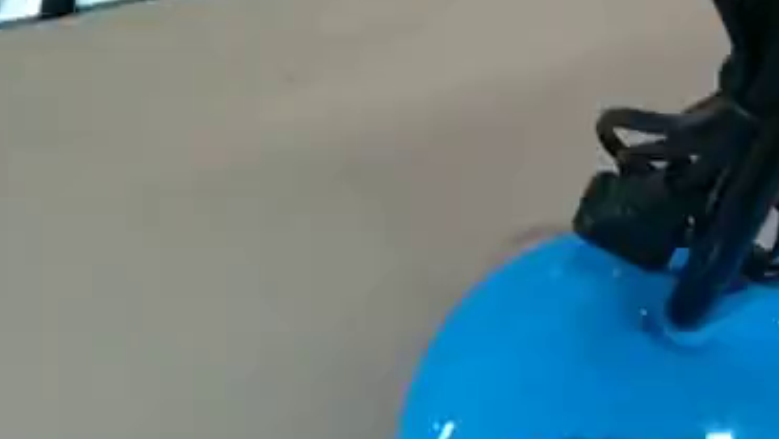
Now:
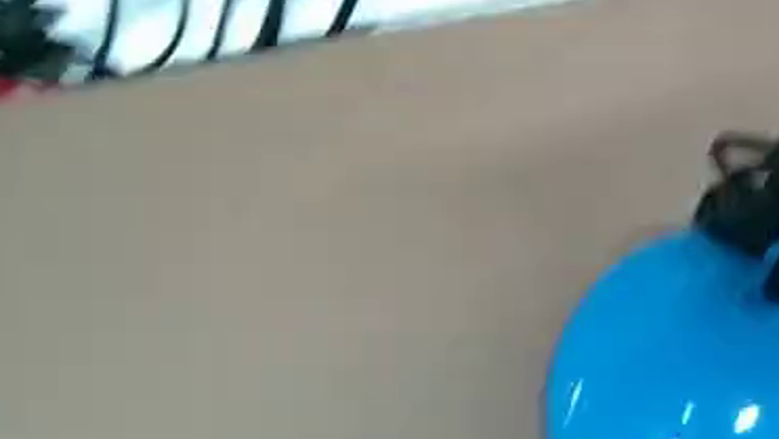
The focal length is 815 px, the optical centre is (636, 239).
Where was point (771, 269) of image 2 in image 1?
[677, 282]
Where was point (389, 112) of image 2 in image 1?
[209, 93]
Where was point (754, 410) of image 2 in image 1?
out of view
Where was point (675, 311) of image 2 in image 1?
[560, 336]
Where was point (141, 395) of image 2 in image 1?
out of view
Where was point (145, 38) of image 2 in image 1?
out of view
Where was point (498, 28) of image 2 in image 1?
out of view
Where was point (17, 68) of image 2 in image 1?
out of view
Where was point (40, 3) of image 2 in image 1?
out of view
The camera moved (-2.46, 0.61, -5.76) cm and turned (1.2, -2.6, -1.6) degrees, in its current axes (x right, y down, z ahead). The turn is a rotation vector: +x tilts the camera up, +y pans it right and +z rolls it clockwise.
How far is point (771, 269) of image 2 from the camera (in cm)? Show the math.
Same point in image 1: (677, 282)
Lens distortion: small
With the camera's turn undone = (677, 282) rotated by (-1.2, 2.6, 1.6) degrees = (713, 301)
Disparity in x = 713 - 771 = -58 px
Pixels from centre = 713 - 636 = 77 px
Depth = (focal length * move right - pixels from centre * move ahead) / disparity = (815 * (-2.46) - 77 * (-5.76)) / (-58) = (-2004.9 - (-443.52)) / (-58) = -1561.38 / (-58) = 26.9 cm
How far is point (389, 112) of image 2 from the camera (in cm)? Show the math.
Same point in image 1: (209, 93)
Lens distortion: small
With the camera's turn undone = (209, 93) rotated by (-1.2, 2.6, 1.6) degrees = (260, 103)
Disparity in x = 260 - 389 = -129 px
Pixels from centre = 260 - 636 = -376 px
Depth = (focal length * move right - pixels from centre * move ahead) / disparity = (815 * (-2.46) - (-376) * (-5.76)) / (-129) = (-2004.9 - 2165.76) / (-129) = -4170.66 / (-129) = 32.3 cm
